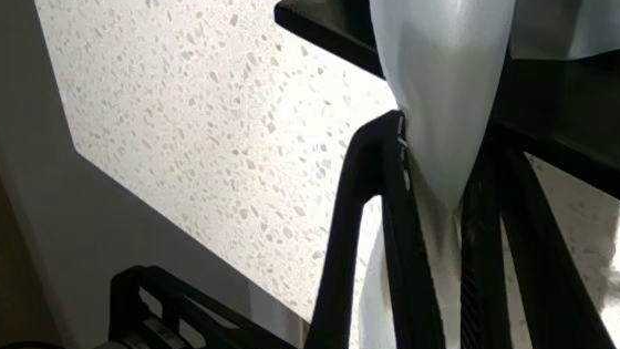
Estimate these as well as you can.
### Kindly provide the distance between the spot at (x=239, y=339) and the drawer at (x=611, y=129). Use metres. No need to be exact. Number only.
0.44

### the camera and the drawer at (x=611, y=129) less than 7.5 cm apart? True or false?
false

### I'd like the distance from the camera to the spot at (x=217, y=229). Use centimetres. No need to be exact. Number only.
34

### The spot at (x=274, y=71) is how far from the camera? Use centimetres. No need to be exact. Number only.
25

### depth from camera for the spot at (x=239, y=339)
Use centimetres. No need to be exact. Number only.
53

